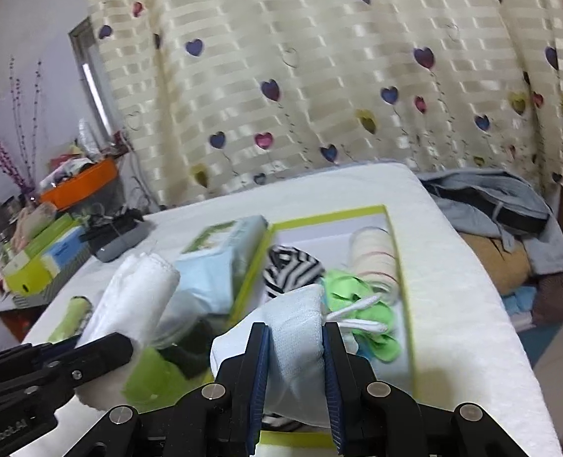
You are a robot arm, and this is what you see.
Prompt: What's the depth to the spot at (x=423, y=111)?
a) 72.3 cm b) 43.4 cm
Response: a) 72.3 cm

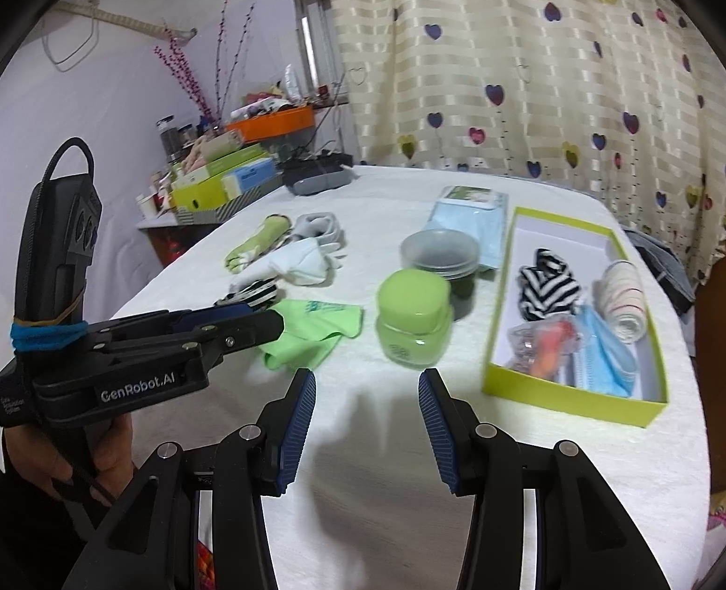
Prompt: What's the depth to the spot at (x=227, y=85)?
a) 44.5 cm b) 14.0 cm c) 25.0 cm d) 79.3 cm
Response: d) 79.3 cm

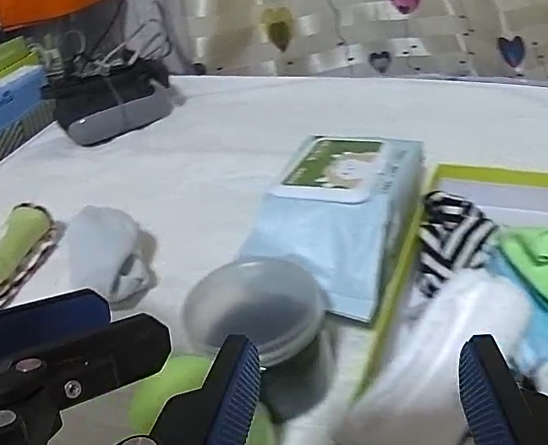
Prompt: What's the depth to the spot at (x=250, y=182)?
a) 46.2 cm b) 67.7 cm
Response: a) 46.2 cm

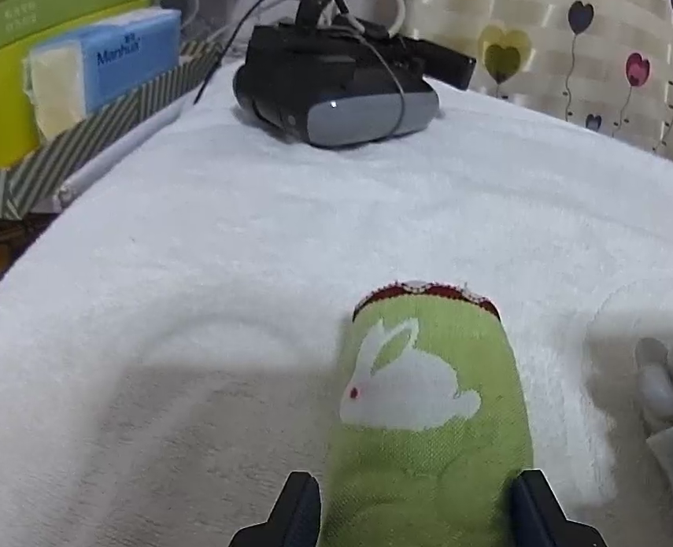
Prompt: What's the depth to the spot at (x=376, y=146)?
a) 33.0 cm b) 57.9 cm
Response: a) 33.0 cm

